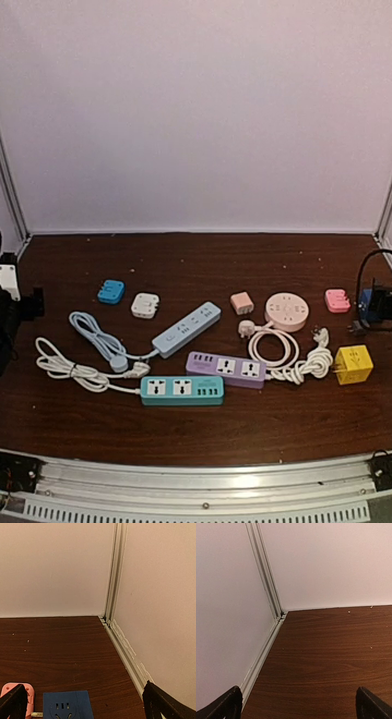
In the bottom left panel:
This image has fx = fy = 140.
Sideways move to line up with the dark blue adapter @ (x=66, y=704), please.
left: 2.1cm
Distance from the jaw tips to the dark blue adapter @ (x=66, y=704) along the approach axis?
3.0cm
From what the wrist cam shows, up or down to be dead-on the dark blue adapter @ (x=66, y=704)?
down
